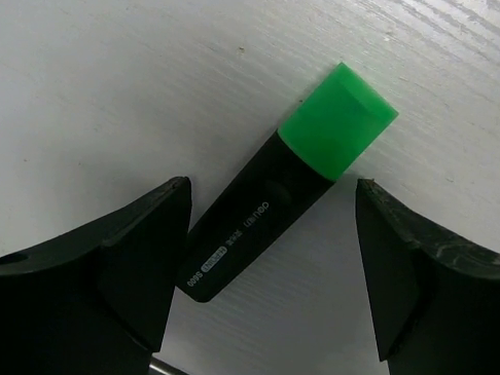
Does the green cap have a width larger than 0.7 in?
yes
